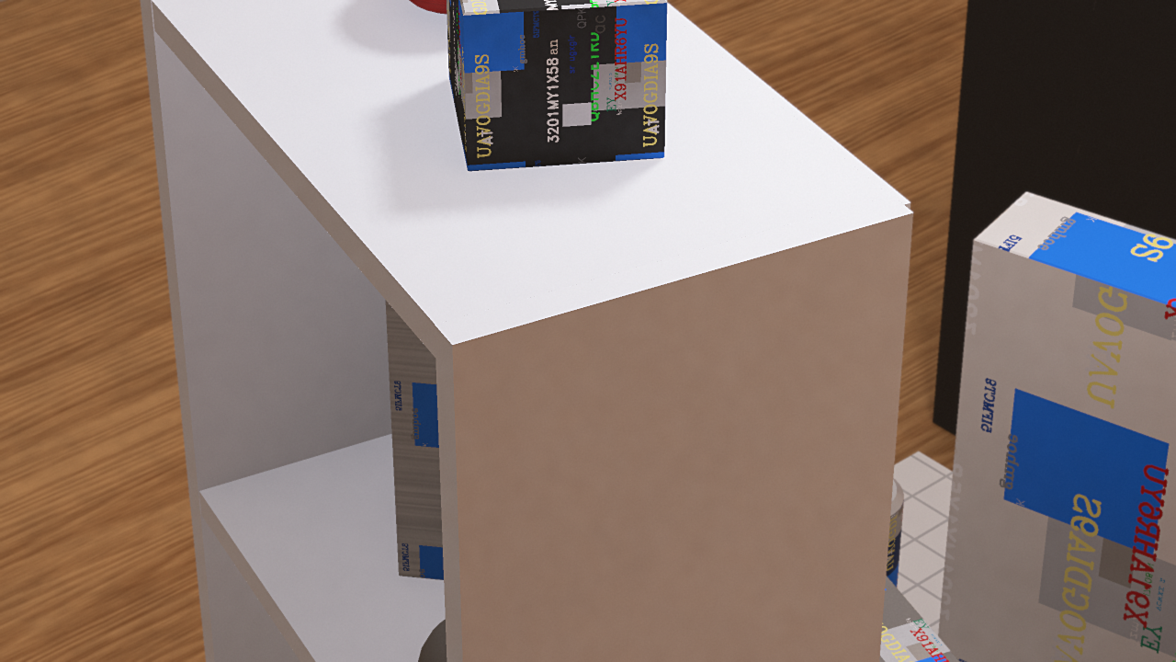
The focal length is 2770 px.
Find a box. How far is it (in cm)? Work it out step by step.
Position in the image: (558, 81)
Edges: (450, 85), (665, 85)
Size in the image = 665 - 450 = 215 px
Actual size ≈ 8.3 cm
Depth = focal length · actual size / size in the image = 2770 · 8.3 / 215 = 106.9 cm
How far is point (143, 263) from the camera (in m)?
3.45
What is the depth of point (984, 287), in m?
1.38
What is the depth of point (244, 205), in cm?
120.5
